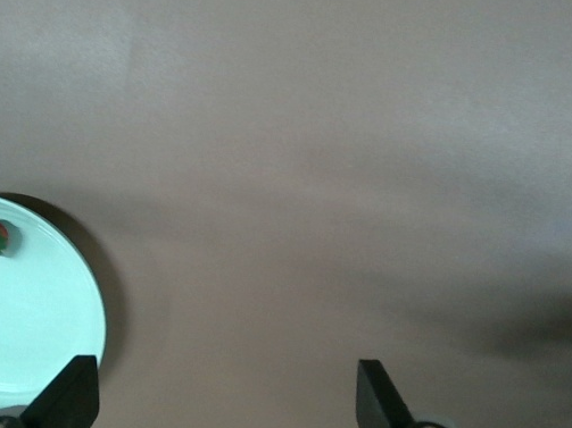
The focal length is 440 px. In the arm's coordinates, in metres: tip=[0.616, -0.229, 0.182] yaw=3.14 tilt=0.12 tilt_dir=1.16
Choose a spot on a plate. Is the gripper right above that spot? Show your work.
Plate: pixel (35, 337)
Going straight down, the gripper lands at: (254, 249)
Error right in the image: about -0.187 m
Error up in the image: about -0.075 m
Image right, in the arm's axes = (cos(yaw), sin(yaw)) = (cos(3.14), sin(3.14)) = (-1.000, 0.002)
Image up, in the arm's axes = (-sin(yaw), cos(yaw)) = (-0.002, -1.000)
Move = error right * image right + error up * image up = -0.187 * (-1.000, 0.002) + (-0.075) * (-0.002, -1.000) = (0.187, 0.075) m
Goal = tip + move = (0.616, -0.229) + (0.187, 0.075) = (0.803, -0.154) m
Distance to move = sqrt(0.187^2 + 0.075^2) = 0.201 m
Lined up (within 0.02 m)? 0.201 >= 0.02, so no
